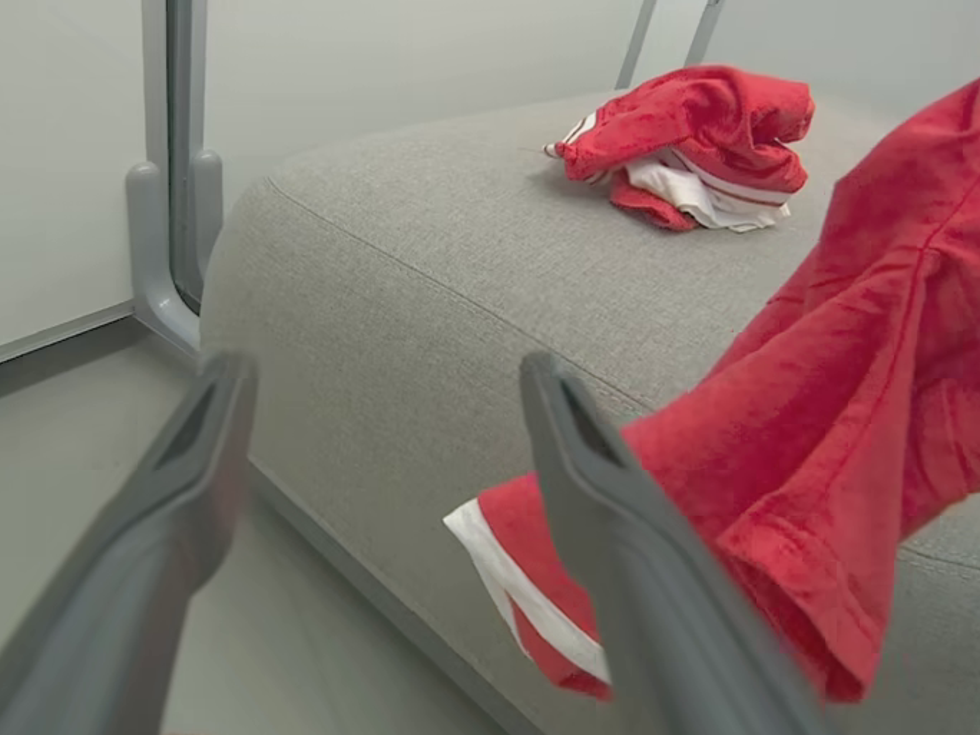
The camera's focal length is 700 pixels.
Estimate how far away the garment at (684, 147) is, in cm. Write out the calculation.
Real span ≈ 14.7 cm
Opposite edges: (549, 145), (788, 150)
Apparent span = √((788 − 549)² + (150 − 145)²) = 239 px
Depth = focal length × real span ÷ apparent span = 700 × 14.7 ÷ 239 = 43.1 cm
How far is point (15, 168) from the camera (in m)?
0.628
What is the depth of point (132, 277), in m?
0.787
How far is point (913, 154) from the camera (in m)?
0.191
